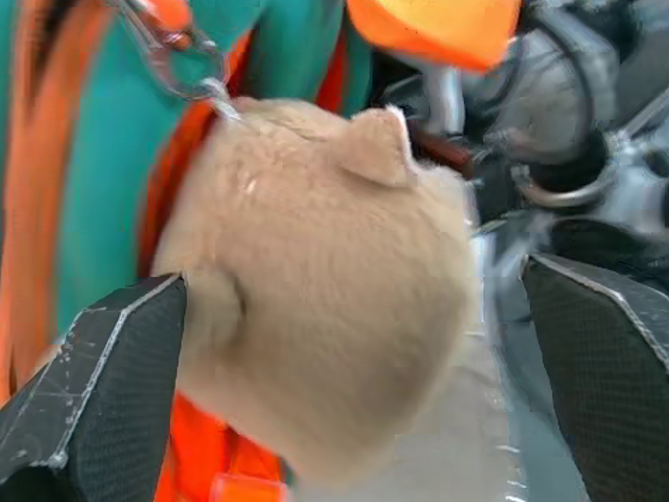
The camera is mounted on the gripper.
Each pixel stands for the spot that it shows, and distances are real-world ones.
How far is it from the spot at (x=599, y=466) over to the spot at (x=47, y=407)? Close to 0.07 m.
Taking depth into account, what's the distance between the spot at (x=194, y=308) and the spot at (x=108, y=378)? Roughly 0.03 m.
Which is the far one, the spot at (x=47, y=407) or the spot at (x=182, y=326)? The spot at (x=182, y=326), by depth.
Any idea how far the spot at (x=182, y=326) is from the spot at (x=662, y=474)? ~0.07 m
